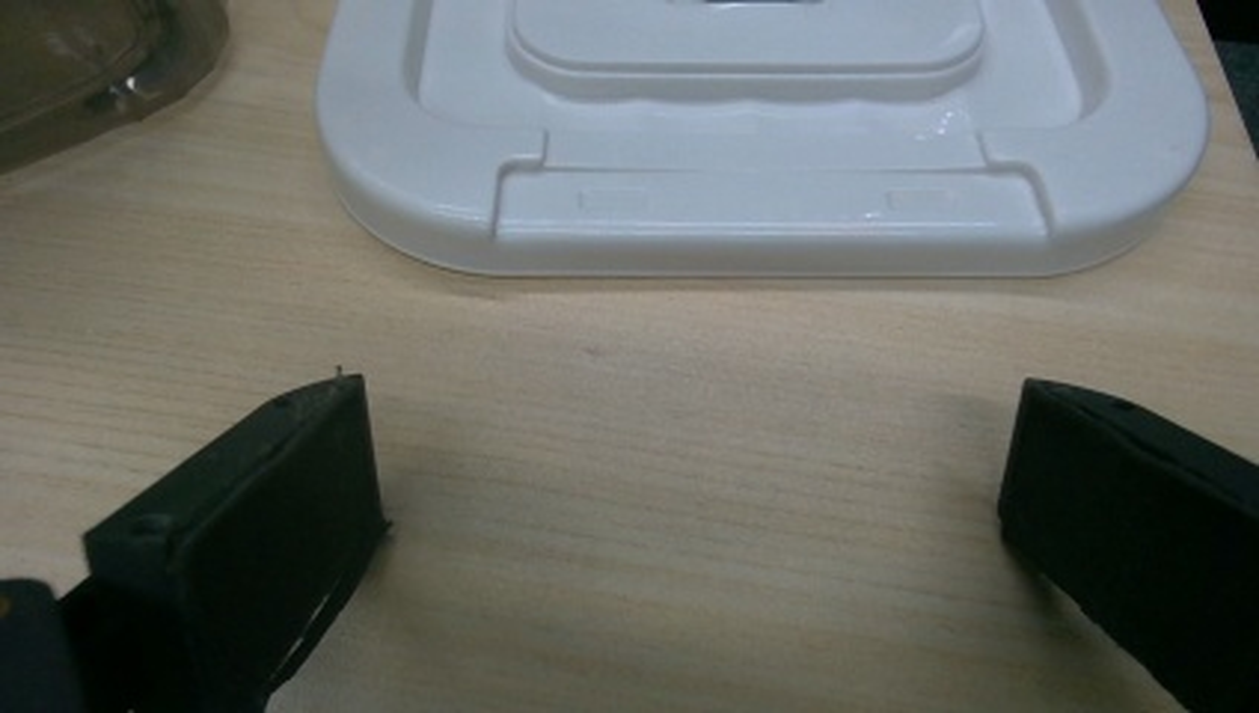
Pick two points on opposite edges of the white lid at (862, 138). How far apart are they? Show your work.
Physical size ≈ 15.4 cm
Opposite edges: (325, 138), (1204, 138)
Size in pixels = 1204 − 325 = 879 px
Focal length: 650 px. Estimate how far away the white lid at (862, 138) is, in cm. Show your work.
Distance = focal length × physical size / size in pixels = 650 × 15.4 / 879 = 11.4 cm
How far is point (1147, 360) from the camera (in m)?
0.108
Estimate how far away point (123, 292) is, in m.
0.114
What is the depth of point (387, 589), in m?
0.091
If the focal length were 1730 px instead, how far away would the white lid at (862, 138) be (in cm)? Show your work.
Distance = focal length × physical size / size in pixels = 1730 × 15.4 / 879 = 30.3 cm
